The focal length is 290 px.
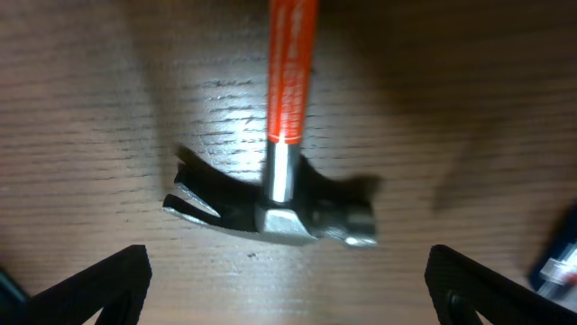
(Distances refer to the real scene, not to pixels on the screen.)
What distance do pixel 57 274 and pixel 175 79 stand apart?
0.123 m

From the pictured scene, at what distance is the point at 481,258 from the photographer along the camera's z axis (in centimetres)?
12.1

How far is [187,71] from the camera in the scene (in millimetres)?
79

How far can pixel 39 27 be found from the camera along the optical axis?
0.241 ft

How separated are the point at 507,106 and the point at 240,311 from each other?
14.6cm

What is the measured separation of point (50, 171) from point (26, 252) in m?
0.056

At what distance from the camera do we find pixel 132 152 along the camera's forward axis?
3.74 inches

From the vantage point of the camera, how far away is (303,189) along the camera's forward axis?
0.332 feet

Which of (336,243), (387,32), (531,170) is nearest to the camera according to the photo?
(387,32)

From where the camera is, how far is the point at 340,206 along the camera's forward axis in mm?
99

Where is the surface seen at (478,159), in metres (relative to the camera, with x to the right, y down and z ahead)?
(0.061, -0.001, 0.092)

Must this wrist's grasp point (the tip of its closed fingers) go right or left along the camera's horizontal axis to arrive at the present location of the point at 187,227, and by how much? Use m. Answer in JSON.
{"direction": "left", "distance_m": 0.039}

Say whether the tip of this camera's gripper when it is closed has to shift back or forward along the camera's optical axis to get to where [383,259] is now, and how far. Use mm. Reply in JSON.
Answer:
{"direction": "forward", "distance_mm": 29}

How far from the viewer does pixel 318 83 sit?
80 mm

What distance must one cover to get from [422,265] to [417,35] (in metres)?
0.096

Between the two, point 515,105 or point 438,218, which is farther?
point 438,218

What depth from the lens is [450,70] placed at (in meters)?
0.077

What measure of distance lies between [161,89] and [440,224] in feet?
0.351

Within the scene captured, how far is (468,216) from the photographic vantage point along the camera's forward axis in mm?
107

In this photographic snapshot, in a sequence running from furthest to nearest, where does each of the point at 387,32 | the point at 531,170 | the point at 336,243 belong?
1. the point at 336,243
2. the point at 531,170
3. the point at 387,32

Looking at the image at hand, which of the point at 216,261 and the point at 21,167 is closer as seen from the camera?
the point at 21,167

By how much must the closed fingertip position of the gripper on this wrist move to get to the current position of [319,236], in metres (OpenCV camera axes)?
(0.011, -0.010, 0.000)

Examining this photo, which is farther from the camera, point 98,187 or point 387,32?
point 98,187

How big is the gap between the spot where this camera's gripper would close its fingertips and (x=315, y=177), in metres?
0.031

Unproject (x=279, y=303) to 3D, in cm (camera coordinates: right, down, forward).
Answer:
(-0.3, 7.1, 14.6)

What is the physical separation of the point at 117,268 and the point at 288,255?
0.066 metres

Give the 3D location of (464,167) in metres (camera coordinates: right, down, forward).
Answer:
(0.058, 0.002, 0.094)
